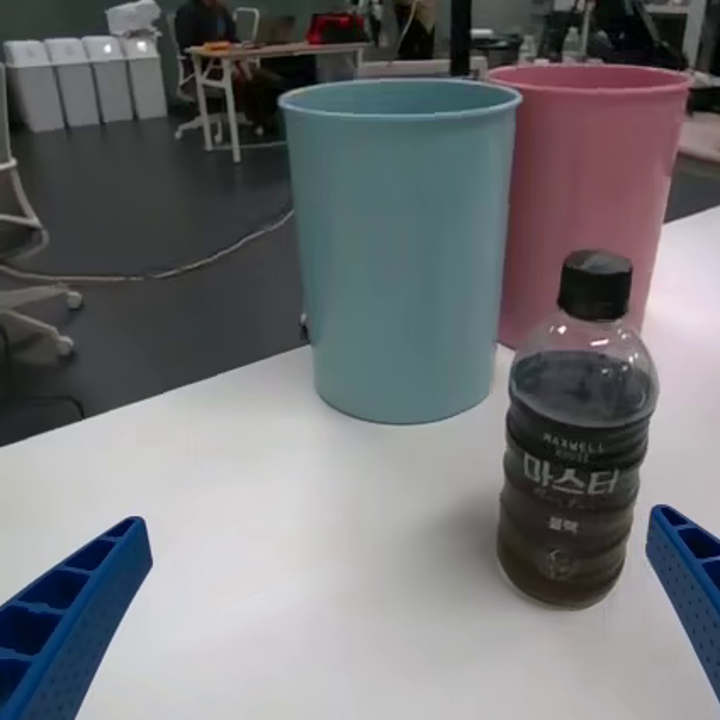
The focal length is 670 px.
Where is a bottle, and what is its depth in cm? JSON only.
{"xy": [576, 440], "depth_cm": 29.5}
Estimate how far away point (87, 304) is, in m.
2.677
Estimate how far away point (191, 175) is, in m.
4.434
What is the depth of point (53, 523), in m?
0.409
